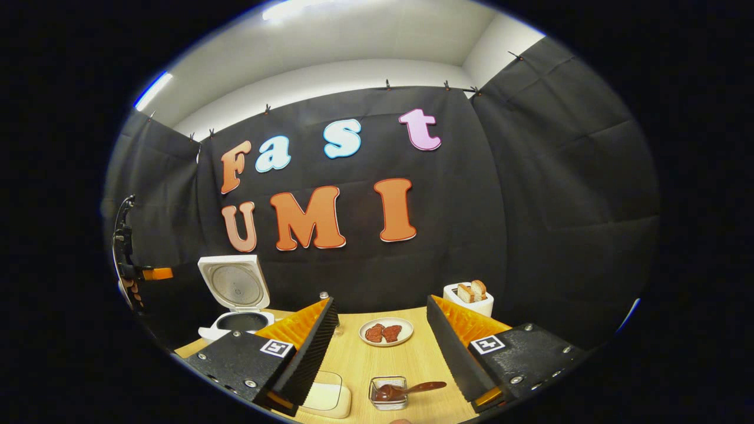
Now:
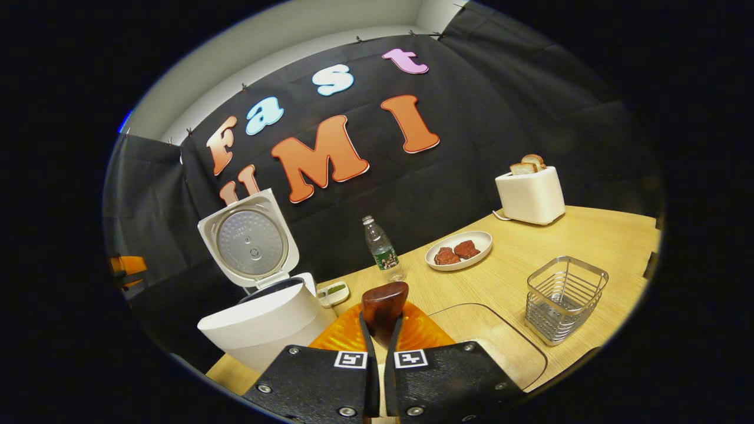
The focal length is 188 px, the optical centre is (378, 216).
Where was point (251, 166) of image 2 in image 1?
[251, 203]
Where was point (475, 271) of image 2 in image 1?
[384, 350]
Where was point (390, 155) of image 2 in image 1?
[366, 238]
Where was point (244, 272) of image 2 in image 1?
[227, 298]
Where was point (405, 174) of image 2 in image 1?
[375, 257]
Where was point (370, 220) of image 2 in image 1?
[326, 296]
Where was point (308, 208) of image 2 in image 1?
[289, 257]
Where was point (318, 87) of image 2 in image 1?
[326, 144]
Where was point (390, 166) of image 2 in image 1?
[363, 247]
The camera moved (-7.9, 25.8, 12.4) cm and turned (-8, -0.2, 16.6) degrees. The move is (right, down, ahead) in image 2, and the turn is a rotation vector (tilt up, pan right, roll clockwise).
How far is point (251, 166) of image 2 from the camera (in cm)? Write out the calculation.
In image 1: (251, 203)
Lens distortion: too large to triangulate
Depth ≈ 67.3 cm
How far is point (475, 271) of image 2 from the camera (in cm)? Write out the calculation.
In image 1: (384, 350)
Lens distortion: too large to triangulate
Depth ≈ 38.0 cm
